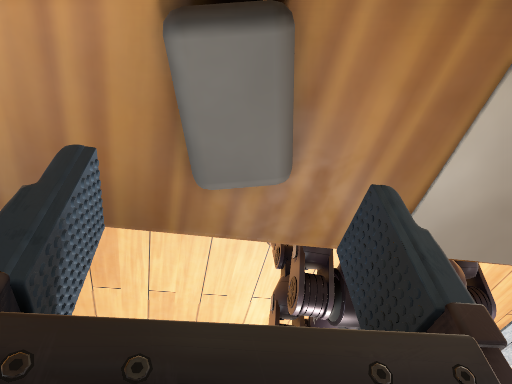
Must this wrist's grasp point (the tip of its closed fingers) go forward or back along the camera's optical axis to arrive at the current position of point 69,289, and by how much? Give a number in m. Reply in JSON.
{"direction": "back", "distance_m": 0.033}

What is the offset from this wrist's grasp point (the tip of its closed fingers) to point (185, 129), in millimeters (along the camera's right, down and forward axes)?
(-29, -38, 49)

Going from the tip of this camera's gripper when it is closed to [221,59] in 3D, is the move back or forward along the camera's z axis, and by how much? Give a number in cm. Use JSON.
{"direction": "forward", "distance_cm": 2.4}

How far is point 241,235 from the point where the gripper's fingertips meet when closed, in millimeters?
132

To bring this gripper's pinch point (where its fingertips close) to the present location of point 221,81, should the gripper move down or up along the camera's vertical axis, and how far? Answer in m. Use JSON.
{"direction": "up", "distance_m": 0.057}

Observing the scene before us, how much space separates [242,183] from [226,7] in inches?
3.58

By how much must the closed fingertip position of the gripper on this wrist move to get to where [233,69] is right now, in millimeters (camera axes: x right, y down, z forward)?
(-2, -61, 27)

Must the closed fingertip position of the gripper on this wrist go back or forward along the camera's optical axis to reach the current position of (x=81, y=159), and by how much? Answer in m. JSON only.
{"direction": "back", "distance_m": 0.027}

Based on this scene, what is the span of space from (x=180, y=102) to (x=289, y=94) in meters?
0.05

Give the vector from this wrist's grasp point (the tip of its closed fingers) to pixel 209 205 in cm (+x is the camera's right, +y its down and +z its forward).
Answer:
(-2.4, 0.4, 10.8)

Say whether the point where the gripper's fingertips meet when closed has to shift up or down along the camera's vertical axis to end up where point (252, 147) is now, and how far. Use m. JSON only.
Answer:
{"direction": "up", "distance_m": 0.029}

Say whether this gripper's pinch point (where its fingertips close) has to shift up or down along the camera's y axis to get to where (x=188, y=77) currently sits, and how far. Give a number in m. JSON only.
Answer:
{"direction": "up", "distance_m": 0.058}

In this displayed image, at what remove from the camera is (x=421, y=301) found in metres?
0.09

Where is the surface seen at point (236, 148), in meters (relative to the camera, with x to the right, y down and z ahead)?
(-0.010, -0.023, 0.185)

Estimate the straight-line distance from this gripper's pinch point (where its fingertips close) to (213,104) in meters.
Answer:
0.06

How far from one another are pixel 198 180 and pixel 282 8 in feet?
0.33

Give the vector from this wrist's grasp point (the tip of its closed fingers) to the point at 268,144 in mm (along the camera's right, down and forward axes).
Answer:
(15, -31, 54)

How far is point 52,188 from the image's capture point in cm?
9.2

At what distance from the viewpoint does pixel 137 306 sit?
1649 millimetres

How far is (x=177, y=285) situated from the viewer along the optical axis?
156.4 centimetres
